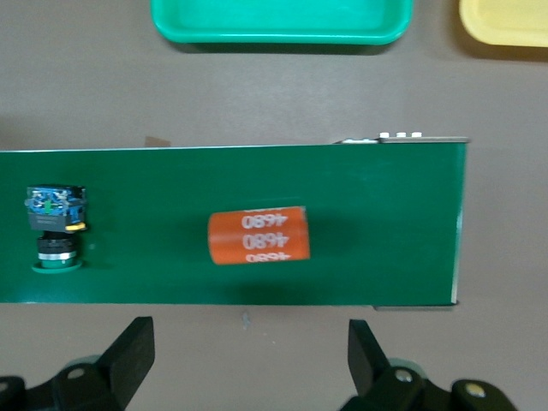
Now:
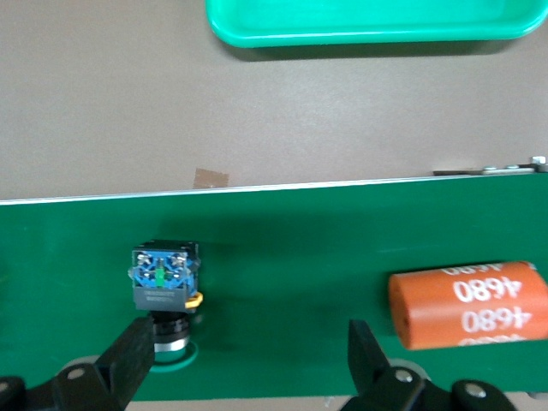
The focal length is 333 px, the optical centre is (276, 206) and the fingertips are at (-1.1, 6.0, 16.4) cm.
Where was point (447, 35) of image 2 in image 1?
[332, 40]
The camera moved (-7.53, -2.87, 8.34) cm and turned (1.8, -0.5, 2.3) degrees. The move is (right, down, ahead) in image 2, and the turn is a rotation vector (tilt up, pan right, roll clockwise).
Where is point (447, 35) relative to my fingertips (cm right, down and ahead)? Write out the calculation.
Match in image 1: (332, 40)
Lens distortion: small
Corrected for the turn = (332, 40) rotated by (-1.8, 0.5, -2.3) degrees = (328, 51)
Shift in x = 328 - 447 = -119 px
Pixels from centre = 328 - 276 = 52 px
Depth = (focal length · move right - pixels from centre · move ahead) / shift = (333 · (-7.53) - 52 · 8.34) / (-119) = (-2507.49 - 433.68) / (-119) = -2941.17 / (-119) = 24.7 cm
Right of the camera ≈ 12.9 cm
Down from the camera ≈ -12.9 cm
Offset = (right, down, depth) - fingertips = (12.9, -12.9, 24.7) - (-1.1, 6.0, 16.4) = (14.0, -18.9, 8.3) cm
Would the fingertips close on that exact spot? no
